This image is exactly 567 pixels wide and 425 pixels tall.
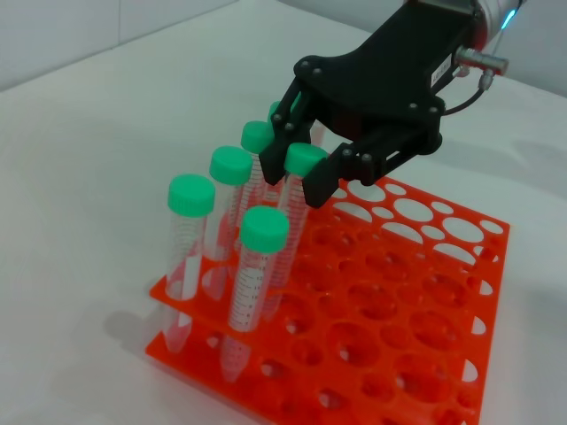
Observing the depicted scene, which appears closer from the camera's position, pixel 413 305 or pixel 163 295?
pixel 163 295

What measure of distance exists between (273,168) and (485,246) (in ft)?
0.654

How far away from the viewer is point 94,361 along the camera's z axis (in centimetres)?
29.9

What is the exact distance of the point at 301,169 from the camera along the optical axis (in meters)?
0.276

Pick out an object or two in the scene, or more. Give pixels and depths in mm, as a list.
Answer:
- test tube [298,190]: 287 mm

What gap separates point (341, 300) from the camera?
0.300m

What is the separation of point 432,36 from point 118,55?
43.0 cm

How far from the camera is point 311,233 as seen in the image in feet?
1.242

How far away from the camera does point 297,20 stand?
0.859m

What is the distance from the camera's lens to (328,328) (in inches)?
10.97

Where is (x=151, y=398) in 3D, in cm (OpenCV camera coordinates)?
(-6.7, 9.7, 28.8)

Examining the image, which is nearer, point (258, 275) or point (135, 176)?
point (258, 275)

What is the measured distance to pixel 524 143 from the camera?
0.654 m

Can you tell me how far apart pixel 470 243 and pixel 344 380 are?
7.51 inches

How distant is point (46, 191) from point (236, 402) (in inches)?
8.78

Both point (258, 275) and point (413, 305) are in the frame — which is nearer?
point (258, 275)

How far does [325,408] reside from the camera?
0.294 metres

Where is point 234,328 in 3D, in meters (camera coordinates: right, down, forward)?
(-0.021, 0.056, 0.268)
